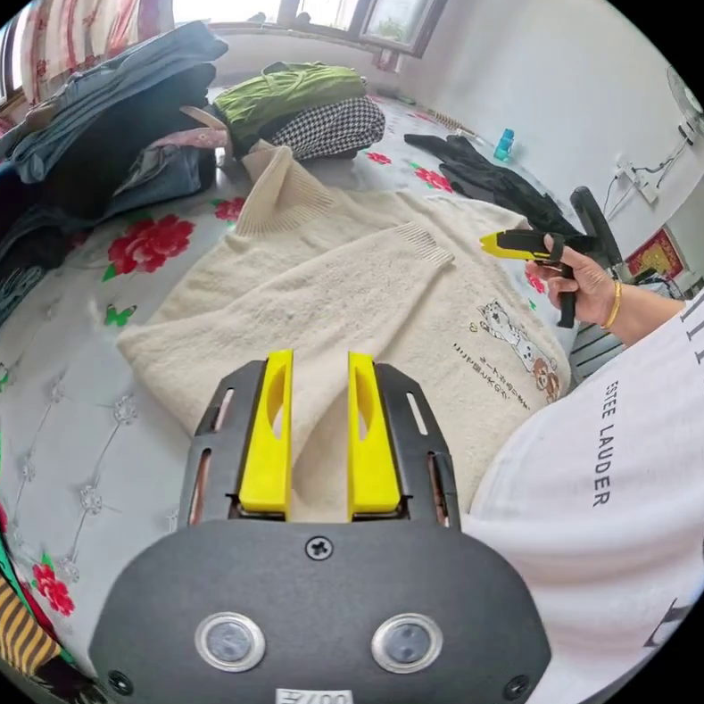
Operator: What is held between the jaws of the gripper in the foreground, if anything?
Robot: Nothing, its jaws are open
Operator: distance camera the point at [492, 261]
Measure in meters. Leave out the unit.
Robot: 0.487
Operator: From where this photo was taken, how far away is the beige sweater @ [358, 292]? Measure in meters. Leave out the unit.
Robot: 0.342
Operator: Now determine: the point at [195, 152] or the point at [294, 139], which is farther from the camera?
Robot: point at [294, 139]
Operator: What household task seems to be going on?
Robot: Folding clothes
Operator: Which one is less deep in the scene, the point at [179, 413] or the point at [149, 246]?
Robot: point at [179, 413]
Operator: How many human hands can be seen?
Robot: One
